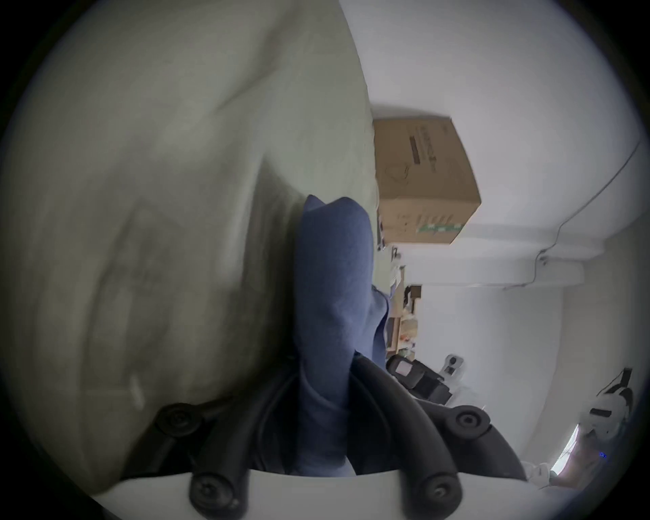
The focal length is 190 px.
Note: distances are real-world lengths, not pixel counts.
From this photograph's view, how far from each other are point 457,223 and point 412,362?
89.8 centimetres

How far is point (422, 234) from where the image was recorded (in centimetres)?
104.9

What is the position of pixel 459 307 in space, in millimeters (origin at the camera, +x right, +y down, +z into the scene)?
(2096, 728, 2495)

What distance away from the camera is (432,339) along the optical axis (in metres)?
2.507

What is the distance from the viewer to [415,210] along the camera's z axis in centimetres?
82.3

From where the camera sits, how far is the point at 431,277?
2715 millimetres

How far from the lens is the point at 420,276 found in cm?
277.0

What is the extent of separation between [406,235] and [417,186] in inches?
15.51

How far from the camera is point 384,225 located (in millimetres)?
1021

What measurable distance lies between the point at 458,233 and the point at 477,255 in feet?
7.943

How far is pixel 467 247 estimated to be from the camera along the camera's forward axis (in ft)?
7.919

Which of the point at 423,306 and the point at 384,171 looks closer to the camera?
the point at 384,171

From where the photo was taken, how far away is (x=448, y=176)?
71.8 centimetres

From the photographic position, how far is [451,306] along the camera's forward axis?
253.7 cm

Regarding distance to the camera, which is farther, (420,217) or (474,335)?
(474,335)

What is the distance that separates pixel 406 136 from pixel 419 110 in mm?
236

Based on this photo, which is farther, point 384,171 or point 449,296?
point 449,296

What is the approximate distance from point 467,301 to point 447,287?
0.420m

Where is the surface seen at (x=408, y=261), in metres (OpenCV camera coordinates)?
(1.324, 0.005, 2.908)

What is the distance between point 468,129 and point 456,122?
10.6 centimetres

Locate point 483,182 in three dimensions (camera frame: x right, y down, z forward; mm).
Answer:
(1355, -673, 1188)
